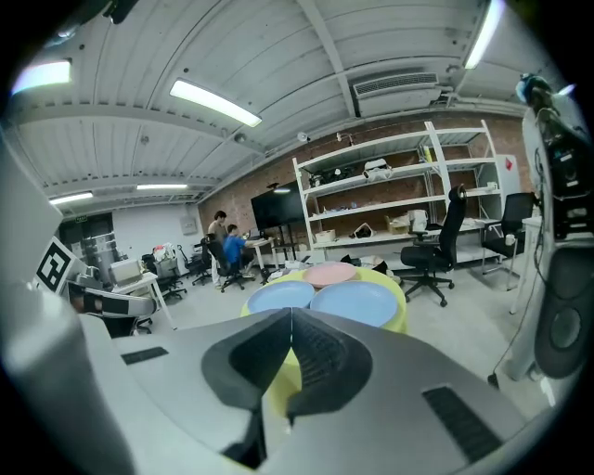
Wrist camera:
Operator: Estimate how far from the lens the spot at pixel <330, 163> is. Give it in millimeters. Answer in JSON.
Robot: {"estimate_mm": 2050}
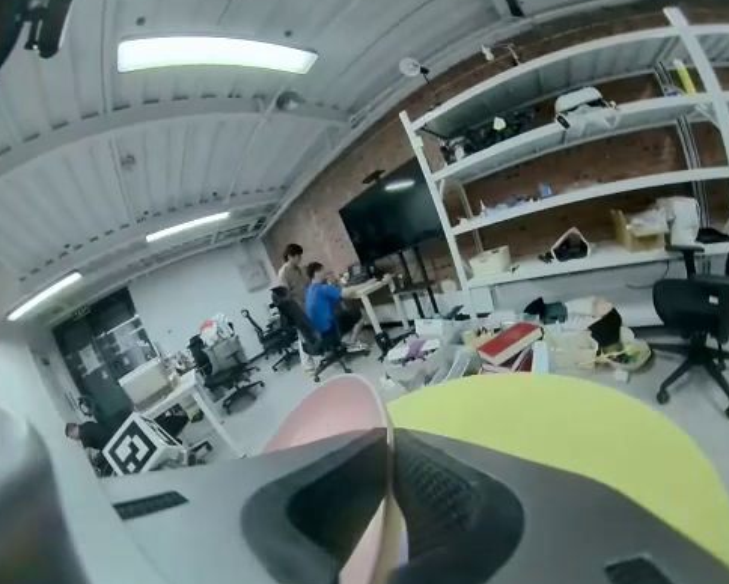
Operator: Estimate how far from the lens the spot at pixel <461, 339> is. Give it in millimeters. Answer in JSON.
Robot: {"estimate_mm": 1552}
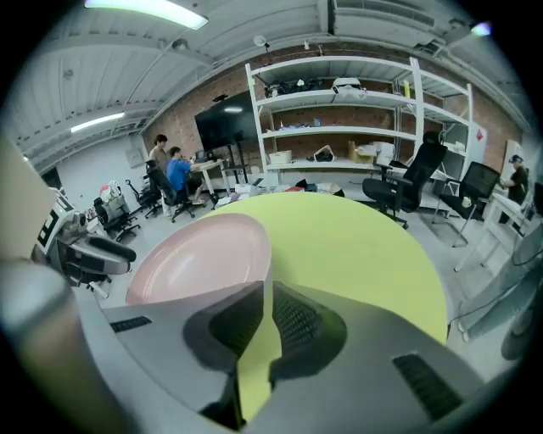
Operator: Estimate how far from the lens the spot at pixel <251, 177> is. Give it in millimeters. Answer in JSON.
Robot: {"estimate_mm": 2500}
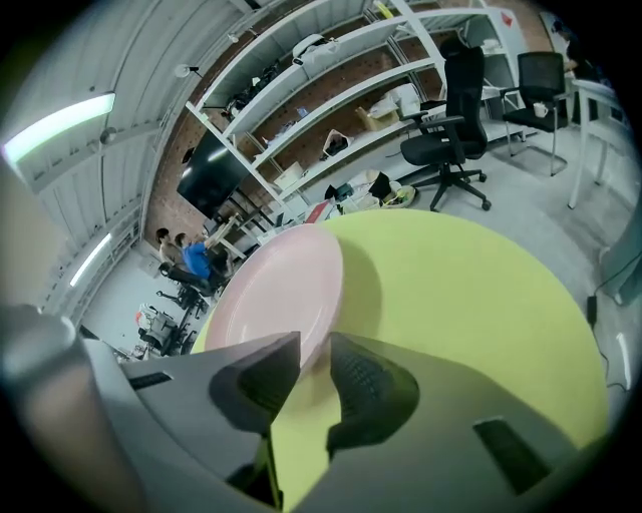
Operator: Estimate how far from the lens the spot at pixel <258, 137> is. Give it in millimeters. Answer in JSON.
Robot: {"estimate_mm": 1521}
